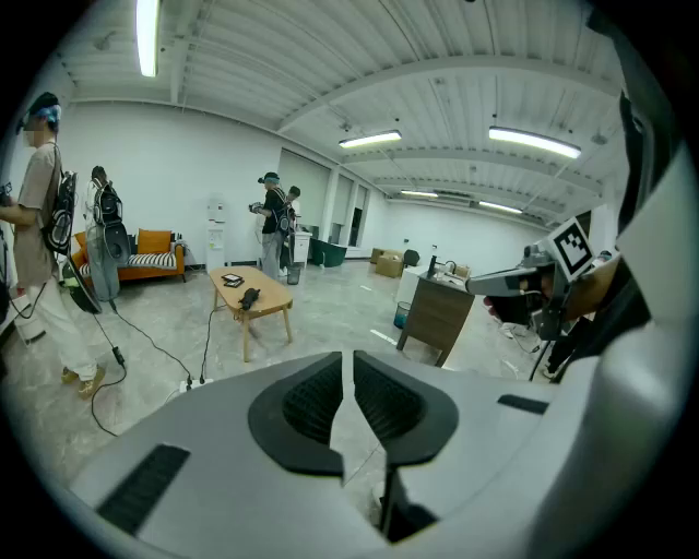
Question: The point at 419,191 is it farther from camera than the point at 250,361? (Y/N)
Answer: Y

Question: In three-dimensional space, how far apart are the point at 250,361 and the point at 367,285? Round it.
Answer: about 8 feet

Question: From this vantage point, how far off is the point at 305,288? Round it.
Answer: about 8 feet

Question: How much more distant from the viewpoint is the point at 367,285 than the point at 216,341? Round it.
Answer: about 7 feet

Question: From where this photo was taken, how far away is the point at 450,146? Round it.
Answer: about 7 feet

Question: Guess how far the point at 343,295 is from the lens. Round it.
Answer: about 8 feet

